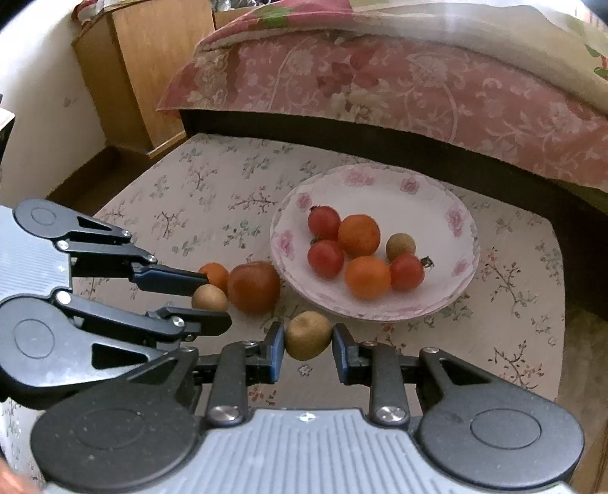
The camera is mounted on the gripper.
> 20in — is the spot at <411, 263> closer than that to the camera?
Yep.
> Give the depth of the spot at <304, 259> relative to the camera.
About 24.5cm.
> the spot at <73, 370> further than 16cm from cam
Nope.
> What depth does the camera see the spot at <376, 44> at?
About 25.1cm.
